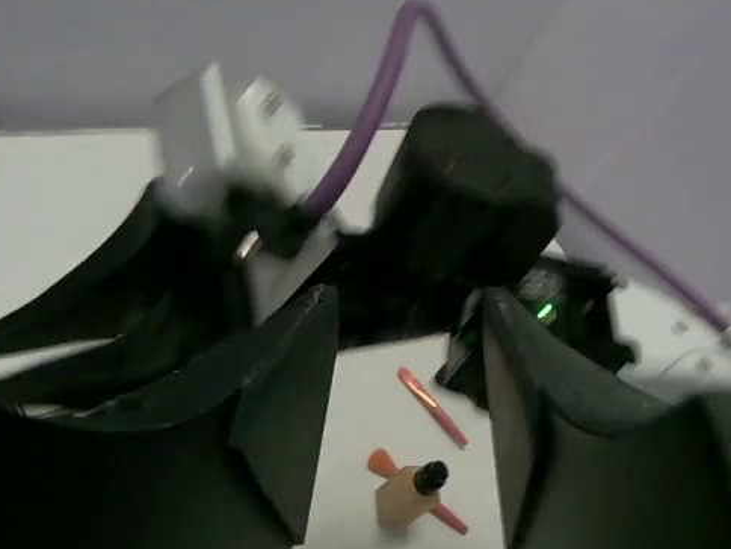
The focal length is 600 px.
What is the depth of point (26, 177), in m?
0.592
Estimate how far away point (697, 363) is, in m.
0.294
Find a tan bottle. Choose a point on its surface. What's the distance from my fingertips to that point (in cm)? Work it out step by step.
Where the fingertips would meet: at (408, 298), depth: about 14.9 cm
Tan bottle: at (408, 493), depth: about 50.7 cm
Forward = object depth - fingertip depth = 50.7 - 14.9 = 35.8 cm
Right of the fingertips: about -1.3 cm
Down from the fingertips: about 20.8 cm
Total distance = sqrt(forward^2 + right^2 + down^2) = sqrt(35.8^2 + (-1.3)^2 + 20.8^2) = 41.4 cm
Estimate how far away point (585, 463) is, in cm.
5.5
